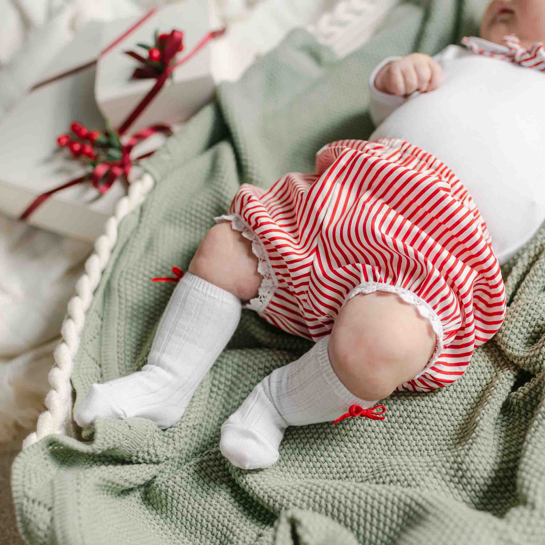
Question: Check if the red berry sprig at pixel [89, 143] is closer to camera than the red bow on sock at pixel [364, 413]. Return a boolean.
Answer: False

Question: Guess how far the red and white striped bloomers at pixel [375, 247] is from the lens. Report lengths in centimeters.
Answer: 61.8 cm

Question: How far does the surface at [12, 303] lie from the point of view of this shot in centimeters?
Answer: 79.6 cm

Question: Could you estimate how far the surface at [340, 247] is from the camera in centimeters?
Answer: 62.9 cm

